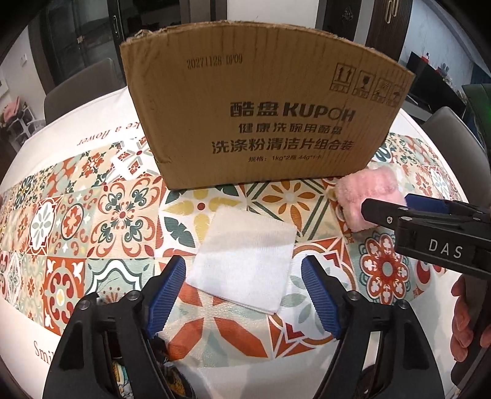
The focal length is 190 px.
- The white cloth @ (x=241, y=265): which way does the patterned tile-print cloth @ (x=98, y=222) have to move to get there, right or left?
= right
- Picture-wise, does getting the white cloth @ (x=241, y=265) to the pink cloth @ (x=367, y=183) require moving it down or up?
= up
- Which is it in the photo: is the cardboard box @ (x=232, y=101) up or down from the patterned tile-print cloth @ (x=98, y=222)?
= up
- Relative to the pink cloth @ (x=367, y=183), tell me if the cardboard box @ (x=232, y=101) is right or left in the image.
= left
